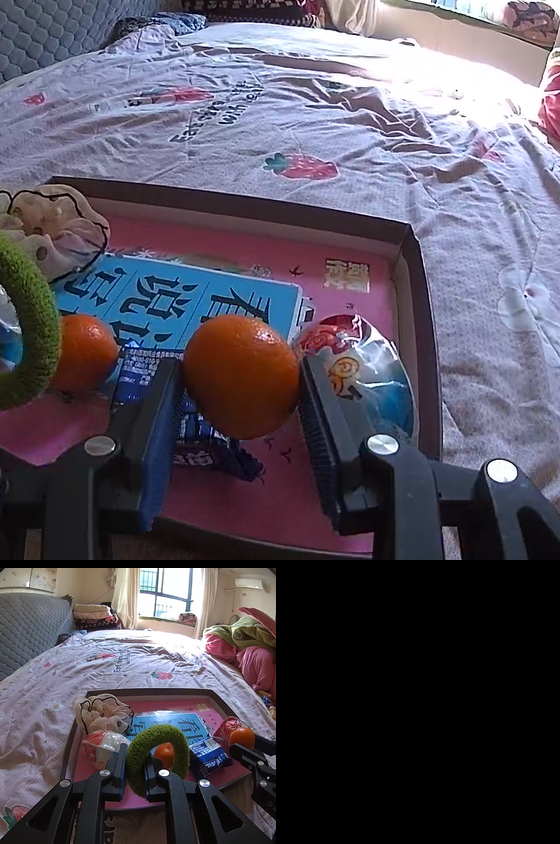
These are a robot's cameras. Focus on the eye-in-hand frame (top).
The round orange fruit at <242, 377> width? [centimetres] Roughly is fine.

About 4 cm across.

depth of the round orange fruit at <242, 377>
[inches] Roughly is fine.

Looks like 4 in.

